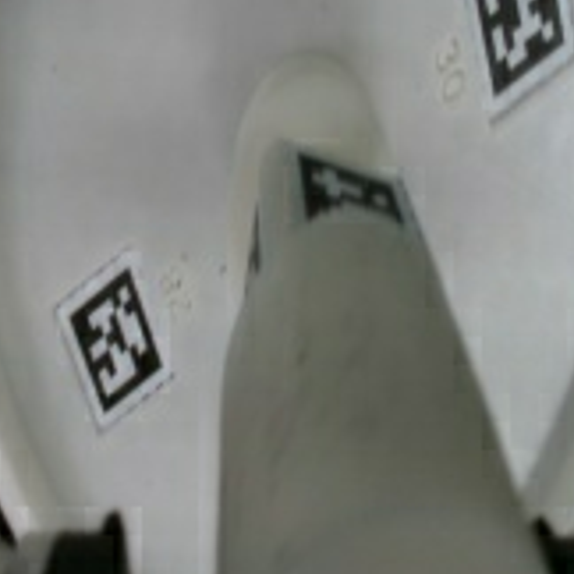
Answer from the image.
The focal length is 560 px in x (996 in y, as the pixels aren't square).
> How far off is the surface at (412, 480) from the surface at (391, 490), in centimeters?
0.3
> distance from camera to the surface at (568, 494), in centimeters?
17.1
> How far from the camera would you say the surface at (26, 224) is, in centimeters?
16.3
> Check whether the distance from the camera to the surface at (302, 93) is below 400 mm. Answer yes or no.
yes
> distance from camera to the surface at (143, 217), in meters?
0.163
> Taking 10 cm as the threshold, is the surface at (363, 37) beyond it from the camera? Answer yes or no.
yes
